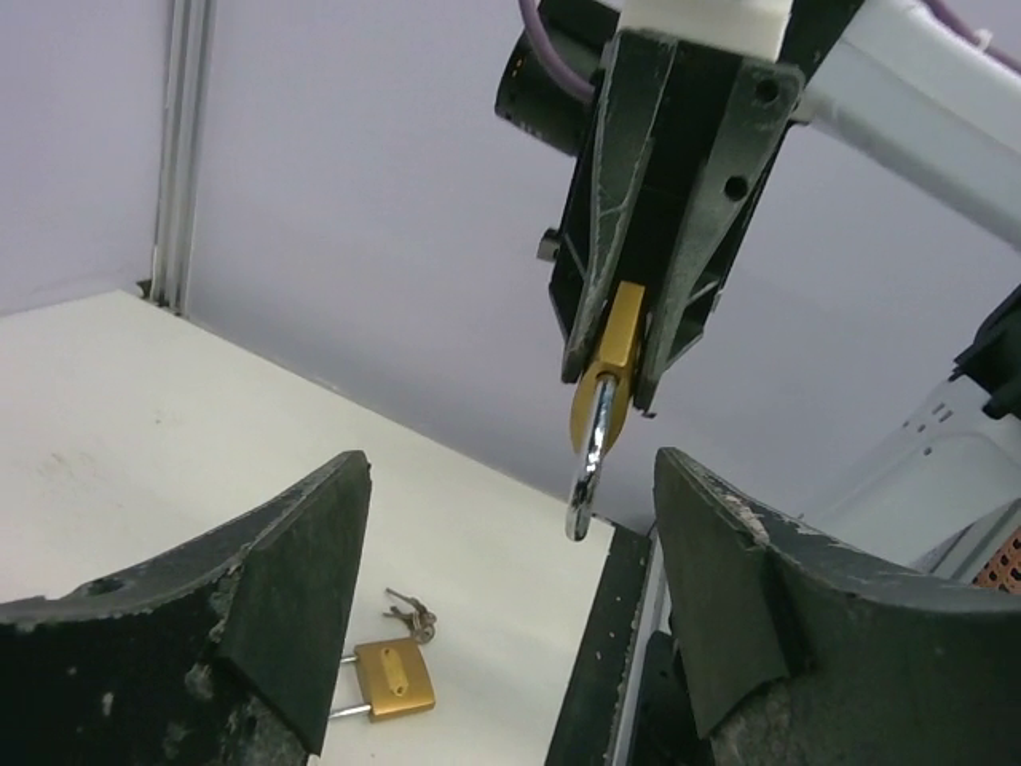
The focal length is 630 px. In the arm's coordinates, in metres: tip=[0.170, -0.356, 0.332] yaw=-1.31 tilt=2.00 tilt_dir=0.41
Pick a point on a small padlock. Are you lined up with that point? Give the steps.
Small padlock: pixel (391, 669)
Spot straight below the gripper: below the image
Offset right in the image ~ 0.004 m
Offset up in the image ~ 0.188 m
Image right, in the arm's axes = (cos(yaw), sin(yaw)) = (cos(-1.31), sin(-1.31)) = (0.258, -0.966)
Image up, in the arm's axes = (-sin(yaw), cos(yaw)) = (0.966, 0.258)
Move = offset right * image right + offset up * image up = 0.004 * (0.258, -0.966) + 0.188 * (0.966, 0.258) = (0.183, 0.045) m
Target = tip + move = (0.170, -0.356) + (0.183, 0.045) = (0.353, -0.311) m
Distance to move = sqrt(0.183**2 + 0.045**2) = 0.188 m
Lined up (within 0.02 m)? 0.188 >= 0.02, so no
